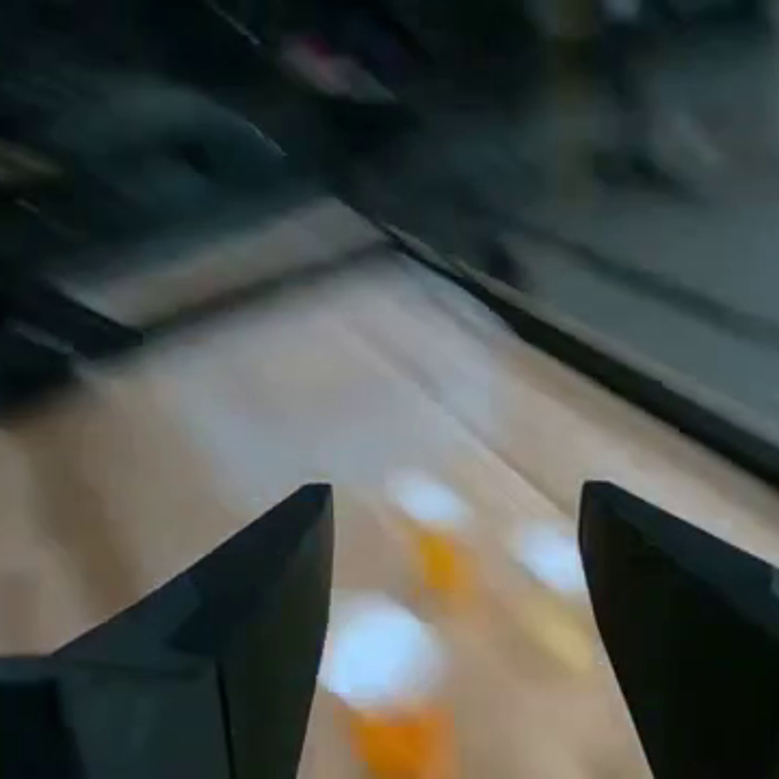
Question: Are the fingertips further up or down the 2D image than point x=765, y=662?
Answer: Up.

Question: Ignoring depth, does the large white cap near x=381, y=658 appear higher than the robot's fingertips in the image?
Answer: No.

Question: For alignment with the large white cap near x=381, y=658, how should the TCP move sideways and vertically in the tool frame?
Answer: Left 2 centimeters, then down 18 centimeters.

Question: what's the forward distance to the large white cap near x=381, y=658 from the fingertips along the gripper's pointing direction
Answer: 17 centimeters.

